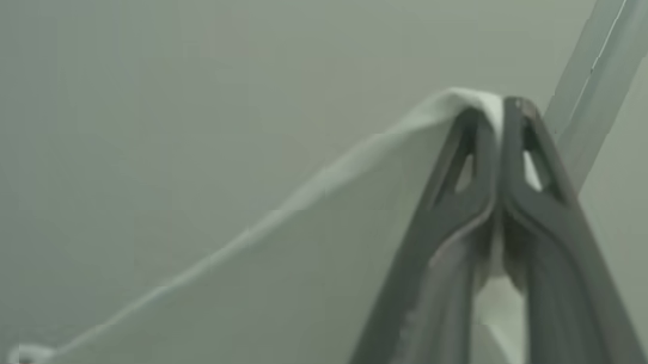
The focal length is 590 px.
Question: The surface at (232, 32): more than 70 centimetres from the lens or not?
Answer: no

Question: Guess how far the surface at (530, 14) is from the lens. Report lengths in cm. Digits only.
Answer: 47.4

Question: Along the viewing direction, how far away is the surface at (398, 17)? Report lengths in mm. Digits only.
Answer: 461

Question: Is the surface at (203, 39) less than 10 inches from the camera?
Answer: no

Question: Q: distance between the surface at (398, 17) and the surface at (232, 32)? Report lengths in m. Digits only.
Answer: 0.126

